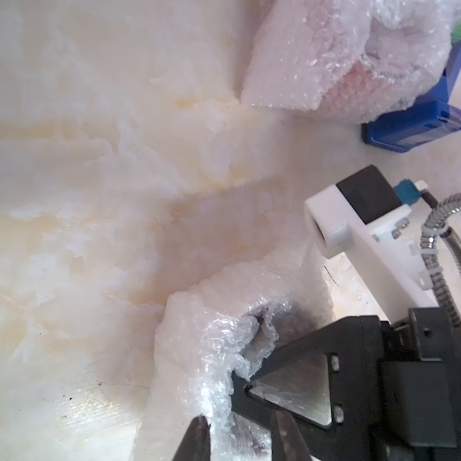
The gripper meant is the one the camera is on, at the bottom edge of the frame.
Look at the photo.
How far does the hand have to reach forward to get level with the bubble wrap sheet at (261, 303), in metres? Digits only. 0.076
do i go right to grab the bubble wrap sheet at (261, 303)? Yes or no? Yes.
